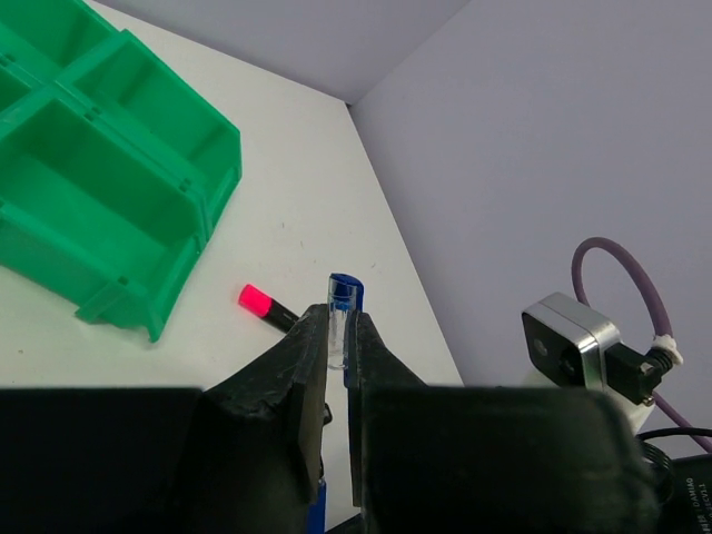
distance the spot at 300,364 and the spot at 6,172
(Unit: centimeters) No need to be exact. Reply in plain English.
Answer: The estimated distance from the spot at 6,172 to the spot at 300,364 is 39 cm.
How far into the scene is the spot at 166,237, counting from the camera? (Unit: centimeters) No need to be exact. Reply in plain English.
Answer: The camera is separated from the spot at 166,237 by 43 cm.
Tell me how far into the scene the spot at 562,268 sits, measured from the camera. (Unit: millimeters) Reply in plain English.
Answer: The spot at 562,268 has a depth from the camera of 681 mm.
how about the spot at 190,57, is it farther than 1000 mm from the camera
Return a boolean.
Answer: False
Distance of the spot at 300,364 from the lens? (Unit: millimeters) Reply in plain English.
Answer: Relative to the camera, the spot at 300,364 sits at a depth of 94 mm.
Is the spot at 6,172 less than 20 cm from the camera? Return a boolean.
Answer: False
